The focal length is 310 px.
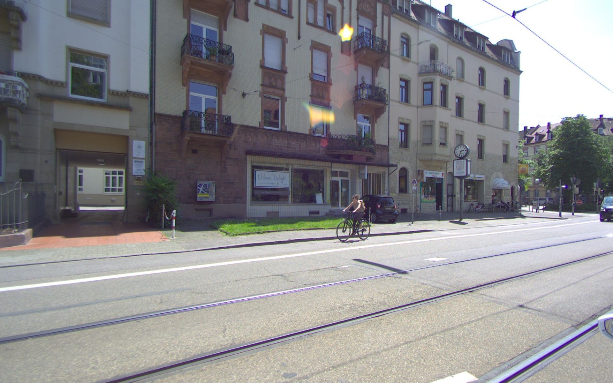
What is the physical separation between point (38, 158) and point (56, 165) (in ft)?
4.47

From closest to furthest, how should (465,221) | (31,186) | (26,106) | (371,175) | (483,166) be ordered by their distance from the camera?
(31,186) < (26,106) < (465,221) < (371,175) < (483,166)

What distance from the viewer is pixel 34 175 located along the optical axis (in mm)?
12647

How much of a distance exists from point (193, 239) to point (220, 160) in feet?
24.6

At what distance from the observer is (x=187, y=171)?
16.1 meters

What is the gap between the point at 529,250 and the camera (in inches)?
348

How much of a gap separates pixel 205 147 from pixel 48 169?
657 cm

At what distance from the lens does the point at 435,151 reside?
84.8 feet

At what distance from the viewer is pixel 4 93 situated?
1200 centimetres

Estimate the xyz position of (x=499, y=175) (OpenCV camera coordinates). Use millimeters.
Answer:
(20236, -1844, 33408)

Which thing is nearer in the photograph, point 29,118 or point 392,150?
point 29,118

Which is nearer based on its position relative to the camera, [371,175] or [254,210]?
[254,210]

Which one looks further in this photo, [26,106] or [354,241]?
[26,106]

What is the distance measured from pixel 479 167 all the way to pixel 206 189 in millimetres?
27303

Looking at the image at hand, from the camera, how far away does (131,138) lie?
14.6 m

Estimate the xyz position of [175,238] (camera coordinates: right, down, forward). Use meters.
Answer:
(-4.31, 1.39, 10.18)

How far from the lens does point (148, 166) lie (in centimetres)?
1437

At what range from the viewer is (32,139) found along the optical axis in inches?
494

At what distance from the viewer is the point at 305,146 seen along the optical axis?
20092 millimetres

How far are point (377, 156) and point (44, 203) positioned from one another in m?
19.6

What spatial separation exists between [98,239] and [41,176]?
238 inches

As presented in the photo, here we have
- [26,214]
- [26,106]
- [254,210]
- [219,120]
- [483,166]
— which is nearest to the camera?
[26,214]

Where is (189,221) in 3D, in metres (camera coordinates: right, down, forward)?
(-5.44, 1.21, 14.27)
